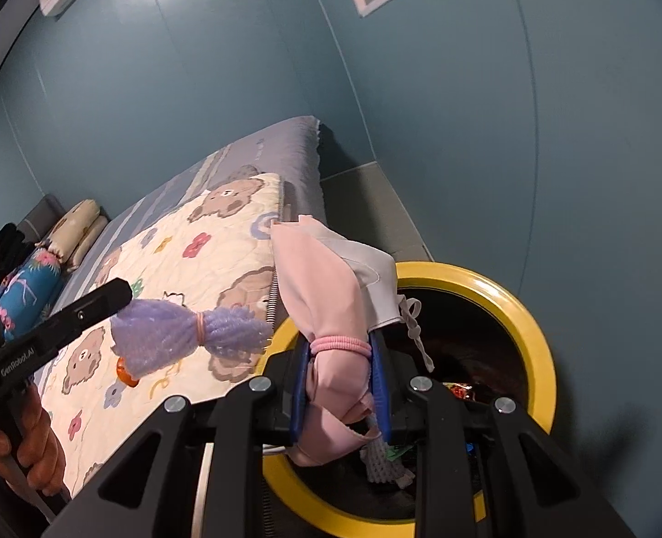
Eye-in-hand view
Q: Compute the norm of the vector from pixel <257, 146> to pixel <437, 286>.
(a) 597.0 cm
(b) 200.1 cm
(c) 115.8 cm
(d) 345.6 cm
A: c
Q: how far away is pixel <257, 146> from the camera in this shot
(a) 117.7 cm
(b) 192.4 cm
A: a
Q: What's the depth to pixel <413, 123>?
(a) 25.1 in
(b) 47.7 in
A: a
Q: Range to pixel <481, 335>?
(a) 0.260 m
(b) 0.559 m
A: a
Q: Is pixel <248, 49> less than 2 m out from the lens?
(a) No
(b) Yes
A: b
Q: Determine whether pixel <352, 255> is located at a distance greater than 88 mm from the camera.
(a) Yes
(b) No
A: a
